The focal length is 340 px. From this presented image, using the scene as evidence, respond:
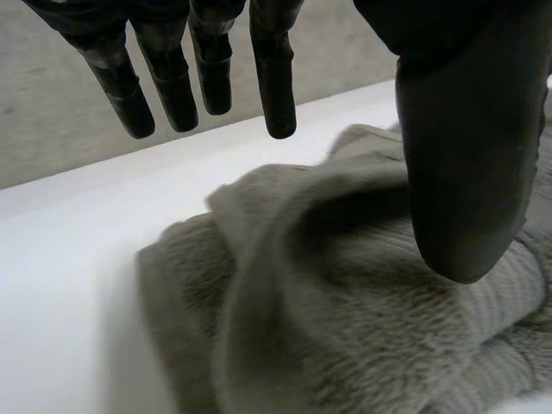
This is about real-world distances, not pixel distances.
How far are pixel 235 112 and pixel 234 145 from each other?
0.151 m

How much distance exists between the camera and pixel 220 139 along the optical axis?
0.547 metres

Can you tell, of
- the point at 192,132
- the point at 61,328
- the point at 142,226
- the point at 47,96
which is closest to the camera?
the point at 61,328

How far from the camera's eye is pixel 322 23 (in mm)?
665

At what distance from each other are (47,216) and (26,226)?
2.2cm

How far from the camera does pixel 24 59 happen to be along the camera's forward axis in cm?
45.2

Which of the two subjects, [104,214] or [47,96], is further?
[47,96]

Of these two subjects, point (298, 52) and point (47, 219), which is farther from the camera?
point (298, 52)

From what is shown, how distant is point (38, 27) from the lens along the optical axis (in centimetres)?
44.8

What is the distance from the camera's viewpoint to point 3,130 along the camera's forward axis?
1.519 ft

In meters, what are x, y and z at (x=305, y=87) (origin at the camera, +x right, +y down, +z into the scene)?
(0.059, -0.251, 0.692)

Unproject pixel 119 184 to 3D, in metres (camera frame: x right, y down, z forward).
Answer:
(-0.198, -0.032, 0.424)

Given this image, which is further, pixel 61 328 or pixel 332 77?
pixel 332 77

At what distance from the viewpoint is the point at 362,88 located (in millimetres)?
759

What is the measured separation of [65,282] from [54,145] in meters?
0.329

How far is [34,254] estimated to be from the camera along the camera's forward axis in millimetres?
300

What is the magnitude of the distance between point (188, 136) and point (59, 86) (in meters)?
0.199

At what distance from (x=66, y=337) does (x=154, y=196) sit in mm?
189

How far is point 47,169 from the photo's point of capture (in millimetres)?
504

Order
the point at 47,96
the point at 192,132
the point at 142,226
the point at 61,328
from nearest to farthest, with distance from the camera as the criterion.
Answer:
the point at 61,328 → the point at 142,226 → the point at 47,96 → the point at 192,132

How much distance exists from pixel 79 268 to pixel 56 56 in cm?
35.8

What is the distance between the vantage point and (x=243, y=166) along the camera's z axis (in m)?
0.422

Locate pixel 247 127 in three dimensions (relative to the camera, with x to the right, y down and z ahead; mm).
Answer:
(-51, -145, 595)
